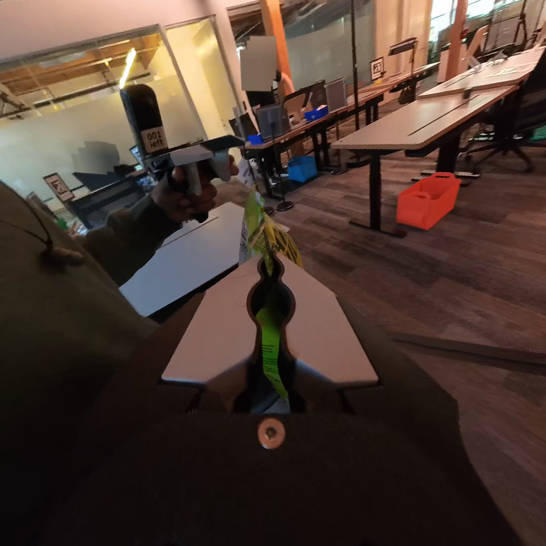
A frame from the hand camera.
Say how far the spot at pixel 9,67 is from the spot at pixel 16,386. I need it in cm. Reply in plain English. The distance from the spot at pixel 9,67 to the spot at pixel 16,386 is 500.0 cm.
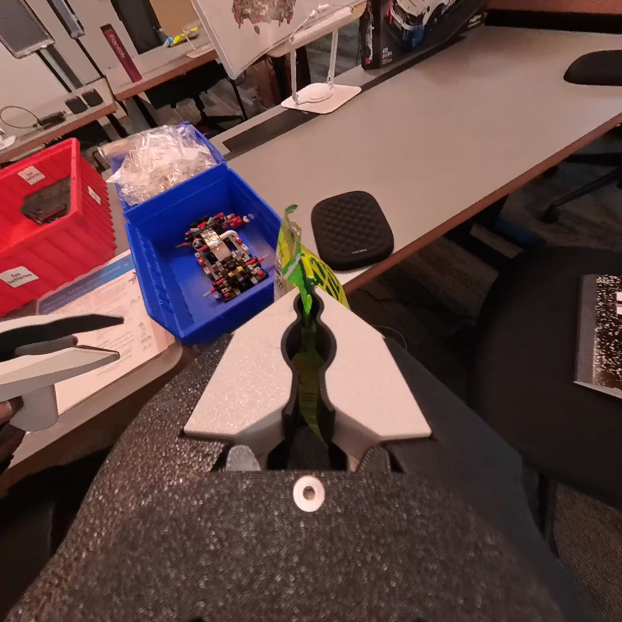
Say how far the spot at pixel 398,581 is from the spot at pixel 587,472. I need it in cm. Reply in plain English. The distance from the spot at pixel 398,581 to the spot at pixel 587,472 is 59.6 cm.
